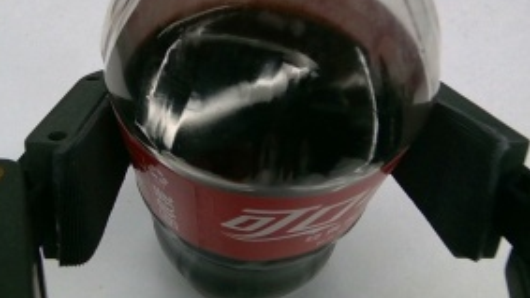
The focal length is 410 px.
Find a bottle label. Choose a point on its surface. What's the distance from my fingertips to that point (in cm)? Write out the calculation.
Where the fingertips would meet: pixel (263, 99), depth ~ 11.2 cm
Bottle label: pixel (248, 227), depth ~ 7.9 cm
Ahead = object depth - fingertip depth = 7.9 - 11.2 = -3.3 cm
Right of the fingertips ~ -0.6 cm
Down from the fingertips ~ 2.4 cm
Total distance = sqrt(ahead**2 + right**2 + down**2) = sqrt((-3.3)**2 + (-0.6)**2 + 2.4**2) = 4.1 cm
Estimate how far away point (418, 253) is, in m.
0.152
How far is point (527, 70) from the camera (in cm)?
20.9
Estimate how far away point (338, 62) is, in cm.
7.2
